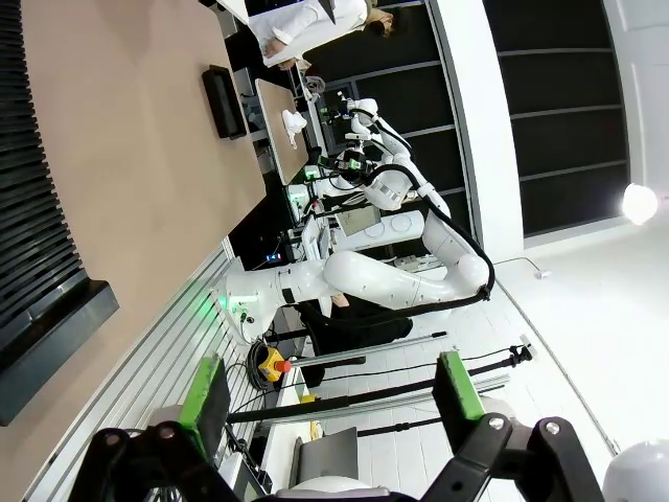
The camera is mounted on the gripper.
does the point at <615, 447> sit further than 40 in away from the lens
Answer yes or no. yes
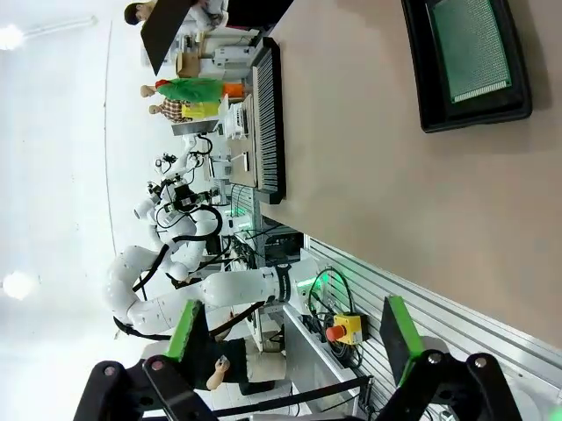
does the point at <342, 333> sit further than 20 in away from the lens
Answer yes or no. yes
